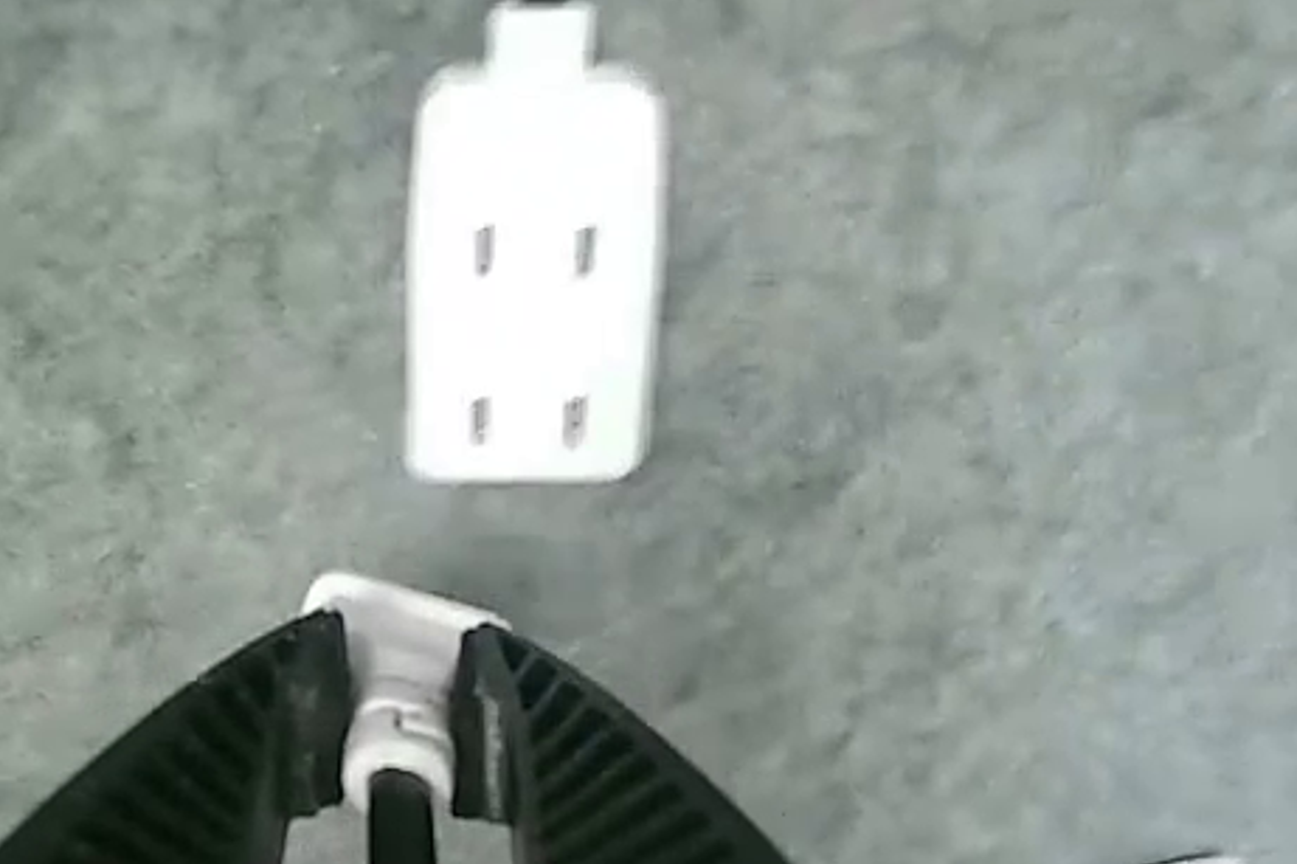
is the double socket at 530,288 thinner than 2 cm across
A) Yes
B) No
B
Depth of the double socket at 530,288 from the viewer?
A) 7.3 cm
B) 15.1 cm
B
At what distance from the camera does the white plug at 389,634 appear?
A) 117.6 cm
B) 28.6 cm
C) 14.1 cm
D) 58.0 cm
C
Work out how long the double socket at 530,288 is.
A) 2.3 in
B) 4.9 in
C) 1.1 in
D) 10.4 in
A
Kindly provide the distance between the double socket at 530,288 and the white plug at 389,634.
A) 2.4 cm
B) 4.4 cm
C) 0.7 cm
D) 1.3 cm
B
